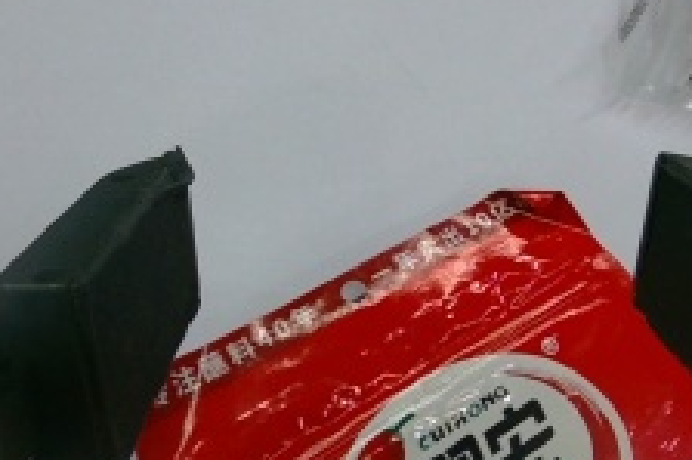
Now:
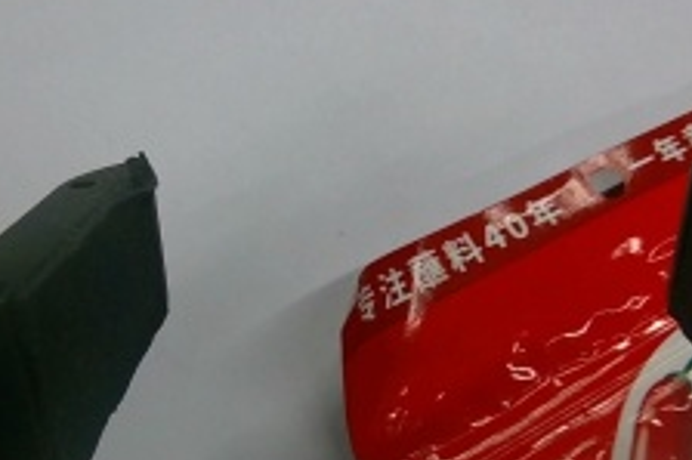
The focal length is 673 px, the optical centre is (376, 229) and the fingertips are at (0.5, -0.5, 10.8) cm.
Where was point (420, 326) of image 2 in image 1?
[201, 409]
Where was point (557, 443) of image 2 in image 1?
out of view
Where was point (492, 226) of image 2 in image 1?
[264, 330]
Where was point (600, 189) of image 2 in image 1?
[348, 296]
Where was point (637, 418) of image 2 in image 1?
out of view
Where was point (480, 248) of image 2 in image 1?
[253, 347]
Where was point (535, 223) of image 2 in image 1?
[296, 326]
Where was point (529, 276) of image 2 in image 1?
[286, 367]
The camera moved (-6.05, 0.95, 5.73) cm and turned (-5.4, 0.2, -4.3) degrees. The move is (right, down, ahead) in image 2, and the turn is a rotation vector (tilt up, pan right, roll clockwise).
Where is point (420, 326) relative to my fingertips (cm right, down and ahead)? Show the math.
Same point in image 1: (201, 409)
Lens distortion: small
Corrected for the turn = (201, 409) rotated by (5.4, -0.2, 4.3) degrees = (191, 329)
Parallax in x = 191 - 420 = -229 px
Pixels from centre = 191 - 376 = -185 px
Depth = (focal length * move right - pixels from centre * move ahead) / parallax = (673 * (-6.05) - (-185) * 5.73) / (-229) = (-4071.65 - (-1060.05)) / (-229) = -3011.6 / (-229) = 13.2 cm
Right of the camera = (x - centre x) * depth / focal length = (420 - 376) * 13.2 / 673 = 0.9 cm
Down from the camera = (y - centre y) * depth / focal length = (326 - 229) * 13.2 / 673 = 1.9 cm
From the fingertips = (right, down, depth) - fingertips = (0.9, 1.9, 13.2) - (0.5, -0.5, 10.8) = (0.4, 2.4, 2.4) cm
Between the fingers? no
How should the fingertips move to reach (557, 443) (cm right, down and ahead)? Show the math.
Same point in image 1: out of view, so can't triangulate
Depth ~ 12.6 cm
Right of the camera = (x - centre x) * depth / focal length = (557 - 376) * 12.6 / 673 = 3.4 cm
Down from the camera = (y - centre y) * depth / focal length = (443 - 229) * 12.6 / 673 = 4.0 cm
From the fingertips = (right, down, depth) - fingertips = (3.4, 4.0, 12.6) - (0.5, -0.5, 10.8) = (2.9, 4.5, 1.8) cm
Between the fingers? no
